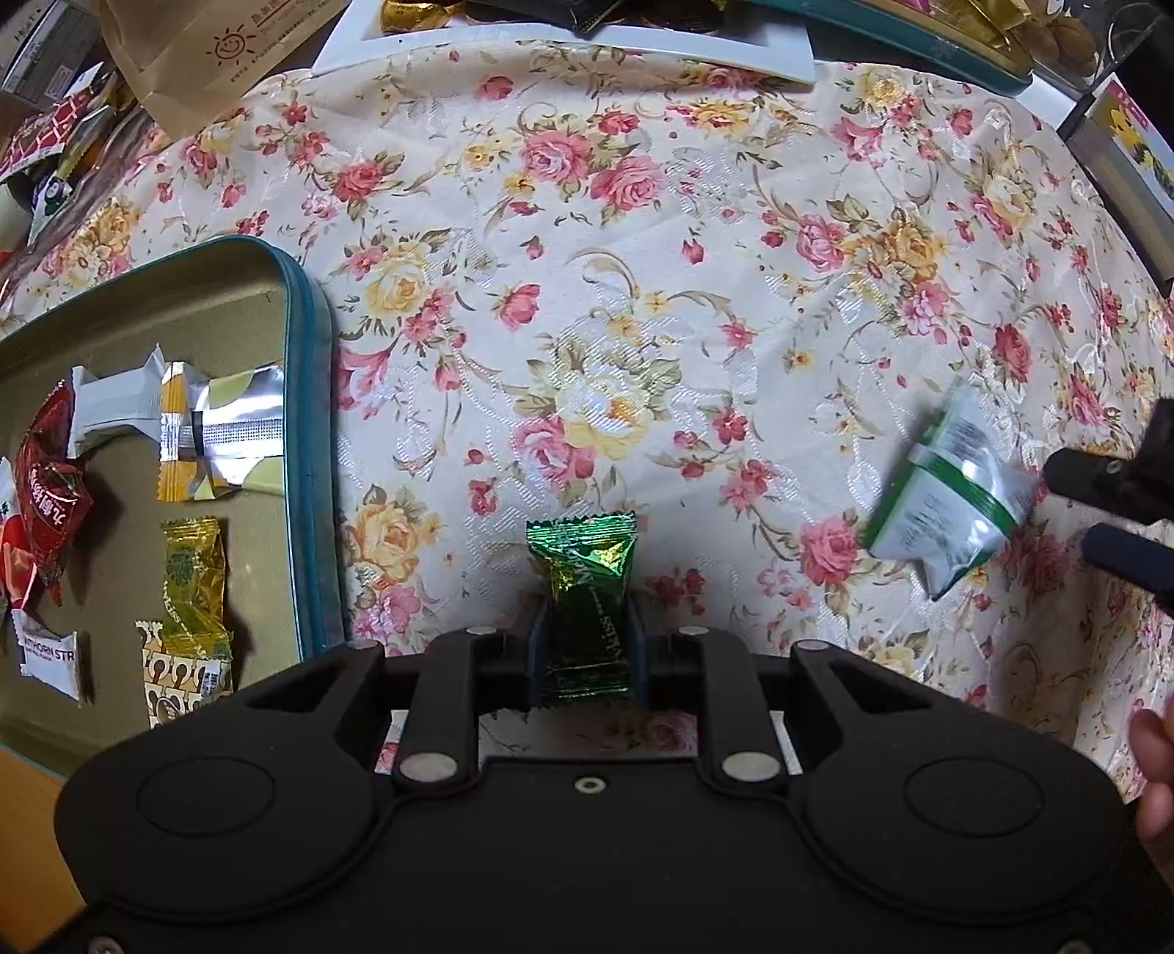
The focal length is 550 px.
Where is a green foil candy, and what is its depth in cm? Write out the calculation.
Pixel: (585, 555)
Edge pixels: (580, 518), (598, 696)
Apparent size = √((598 − 580)² + (696 − 518)²) = 179 px
Physical size ≈ 4.9 cm
Distance from the camera = focal length × physical size / apparent size = 550 × 4.9 / 179 = 15.1 cm
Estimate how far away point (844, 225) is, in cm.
17.6
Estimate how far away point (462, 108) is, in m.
0.180
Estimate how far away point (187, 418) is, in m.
0.152
